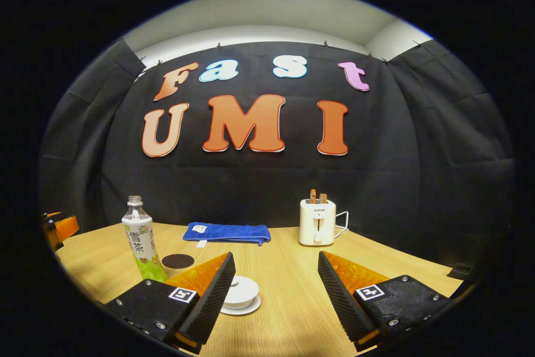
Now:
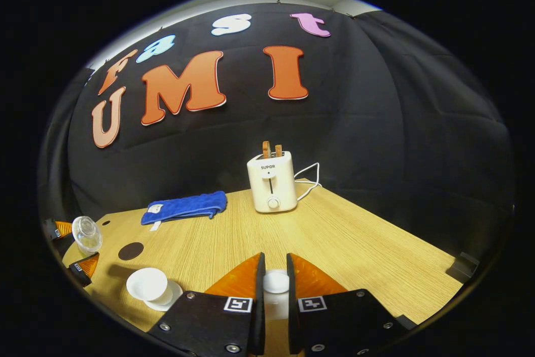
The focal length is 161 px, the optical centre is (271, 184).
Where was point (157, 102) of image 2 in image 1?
[222, 132]
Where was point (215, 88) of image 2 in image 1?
[277, 134]
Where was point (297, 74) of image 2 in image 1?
[341, 131]
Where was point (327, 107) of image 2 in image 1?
[361, 163]
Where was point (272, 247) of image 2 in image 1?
hidden
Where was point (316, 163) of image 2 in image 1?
[345, 212]
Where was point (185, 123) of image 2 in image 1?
[244, 159]
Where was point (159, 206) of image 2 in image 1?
[203, 227]
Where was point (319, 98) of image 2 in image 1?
[355, 155]
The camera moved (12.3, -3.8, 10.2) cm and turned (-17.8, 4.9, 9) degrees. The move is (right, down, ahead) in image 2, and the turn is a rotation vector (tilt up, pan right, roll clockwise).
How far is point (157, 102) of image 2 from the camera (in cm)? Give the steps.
Same point in image 1: (222, 132)
Lens distortion: too large to triangulate
Estimated depth ≈ 43.8 cm
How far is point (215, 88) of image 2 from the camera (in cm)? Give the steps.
Same point in image 1: (277, 134)
Lens distortion: too large to triangulate
Estimated depth ≈ 48.1 cm
